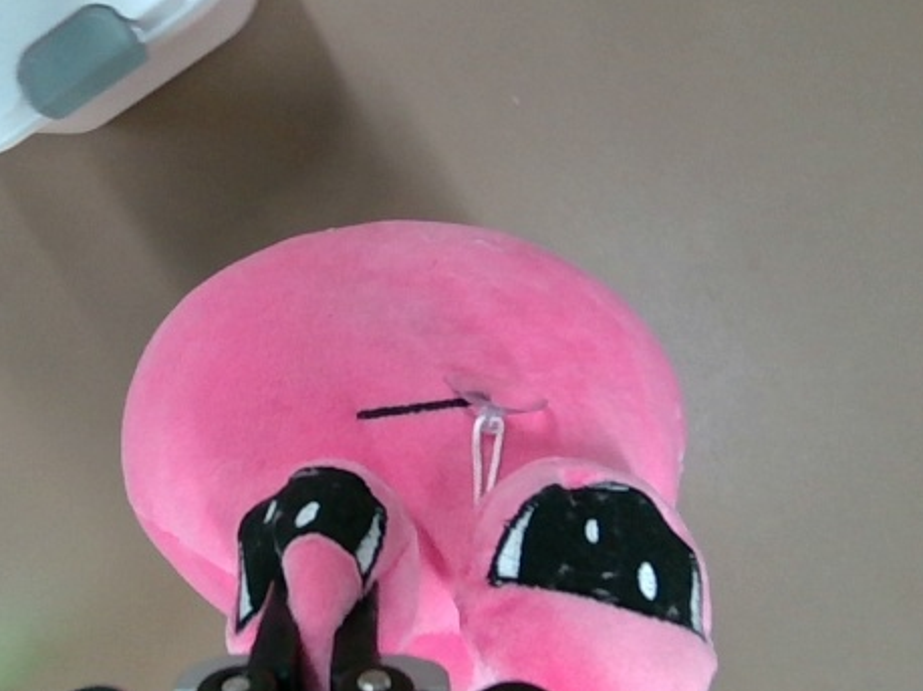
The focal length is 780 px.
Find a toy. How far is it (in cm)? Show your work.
Position in the image: (404, 405)
Opposite edges: (147, 532), (682, 456)
Span in pixels = √((682 − 147)² + (532 − 456)²) = 540 px
Physical span ≈ 15.0 cm
Distance from the camera = focal length × physical span ÷ span in pixels = 780 × 15.0 ÷ 540 = 21.7 cm
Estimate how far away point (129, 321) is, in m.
0.58
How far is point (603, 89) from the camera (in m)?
0.51
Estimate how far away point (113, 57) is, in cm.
38.5
